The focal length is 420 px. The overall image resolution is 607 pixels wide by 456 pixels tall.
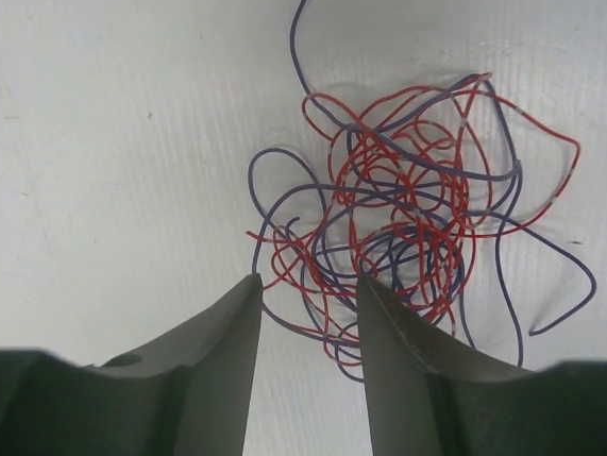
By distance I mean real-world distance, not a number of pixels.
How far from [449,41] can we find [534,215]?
8.5cm

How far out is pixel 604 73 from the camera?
16.4 cm

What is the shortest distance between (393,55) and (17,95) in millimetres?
196

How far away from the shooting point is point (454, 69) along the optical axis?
0.175 m

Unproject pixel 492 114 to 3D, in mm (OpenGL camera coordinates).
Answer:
(81, 49, -177)

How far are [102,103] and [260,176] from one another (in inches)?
3.56

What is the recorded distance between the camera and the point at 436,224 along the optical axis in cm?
19.7

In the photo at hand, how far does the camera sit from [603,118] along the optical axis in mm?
169

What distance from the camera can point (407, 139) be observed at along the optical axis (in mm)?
188

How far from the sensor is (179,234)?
0.229 metres

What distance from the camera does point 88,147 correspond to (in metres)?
0.224

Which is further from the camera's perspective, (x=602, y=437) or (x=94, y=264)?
(x=94, y=264)

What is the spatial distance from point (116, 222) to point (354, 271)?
13.7cm

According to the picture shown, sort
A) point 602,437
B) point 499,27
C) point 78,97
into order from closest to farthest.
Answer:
point 602,437 → point 499,27 → point 78,97

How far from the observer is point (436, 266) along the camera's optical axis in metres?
0.202

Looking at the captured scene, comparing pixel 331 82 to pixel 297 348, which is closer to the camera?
pixel 331 82

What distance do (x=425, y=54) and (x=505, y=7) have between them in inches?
1.33

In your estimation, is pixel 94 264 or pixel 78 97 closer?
pixel 78 97

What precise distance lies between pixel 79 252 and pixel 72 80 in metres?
0.098

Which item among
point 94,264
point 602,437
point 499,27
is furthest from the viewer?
point 94,264

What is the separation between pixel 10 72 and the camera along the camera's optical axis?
0.220 meters

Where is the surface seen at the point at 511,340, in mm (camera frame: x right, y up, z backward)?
(107, -58, -208)

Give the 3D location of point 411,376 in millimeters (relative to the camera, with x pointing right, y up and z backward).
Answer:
(18, -24, -66)
